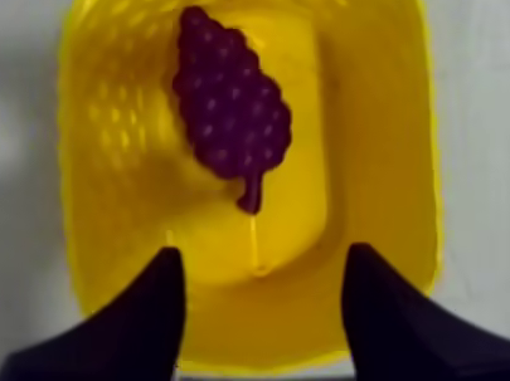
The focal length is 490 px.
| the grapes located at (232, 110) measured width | 0.062 m. |
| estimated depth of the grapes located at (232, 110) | 0.292 m. |
